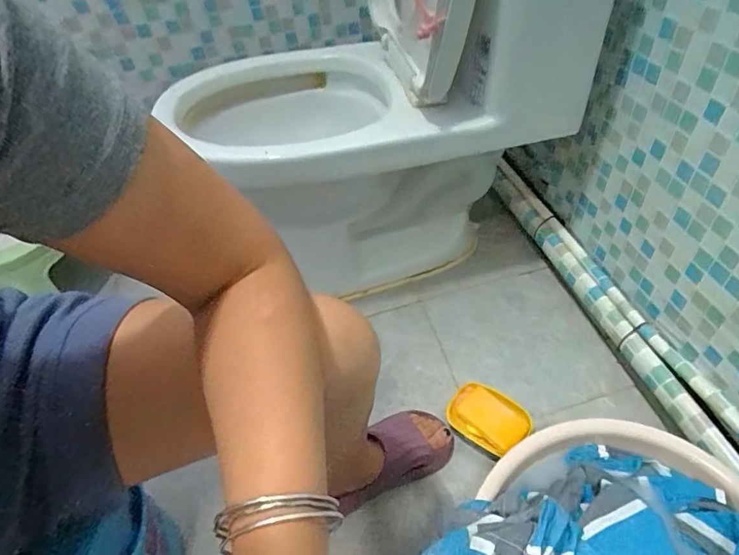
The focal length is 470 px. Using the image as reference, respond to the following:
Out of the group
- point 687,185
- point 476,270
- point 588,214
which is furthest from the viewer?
point 476,270

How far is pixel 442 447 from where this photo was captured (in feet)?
2.369

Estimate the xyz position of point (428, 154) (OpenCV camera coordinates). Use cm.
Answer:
(9.1, -18.5, 69.5)

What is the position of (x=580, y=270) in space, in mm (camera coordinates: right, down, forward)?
(396, -14, 836)

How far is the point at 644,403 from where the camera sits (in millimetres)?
738

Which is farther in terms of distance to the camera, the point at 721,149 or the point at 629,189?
the point at 629,189

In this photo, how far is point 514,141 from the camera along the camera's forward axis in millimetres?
671

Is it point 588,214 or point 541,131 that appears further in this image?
point 588,214

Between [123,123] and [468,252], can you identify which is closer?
[123,123]

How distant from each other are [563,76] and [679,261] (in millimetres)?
354

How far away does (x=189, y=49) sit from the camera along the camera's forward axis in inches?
43.91

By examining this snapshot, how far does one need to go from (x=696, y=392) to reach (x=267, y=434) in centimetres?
64.2

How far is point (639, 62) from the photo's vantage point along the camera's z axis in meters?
0.613

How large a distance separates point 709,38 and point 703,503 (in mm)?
563

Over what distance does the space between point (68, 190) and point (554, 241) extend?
33.28 inches

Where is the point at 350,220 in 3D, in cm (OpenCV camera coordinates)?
(-3.3, -11.1, 92.0)

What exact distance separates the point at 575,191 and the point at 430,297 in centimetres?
35.4

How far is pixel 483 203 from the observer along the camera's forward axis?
107.2cm

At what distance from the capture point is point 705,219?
59.7cm

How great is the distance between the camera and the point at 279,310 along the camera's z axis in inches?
11.62

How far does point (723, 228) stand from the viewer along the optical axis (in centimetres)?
56.6

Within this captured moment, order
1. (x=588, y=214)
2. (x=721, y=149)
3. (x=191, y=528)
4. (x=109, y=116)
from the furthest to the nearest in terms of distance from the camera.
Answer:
1. (x=588, y=214)
2. (x=191, y=528)
3. (x=721, y=149)
4. (x=109, y=116)

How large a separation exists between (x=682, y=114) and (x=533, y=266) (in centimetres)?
41.2
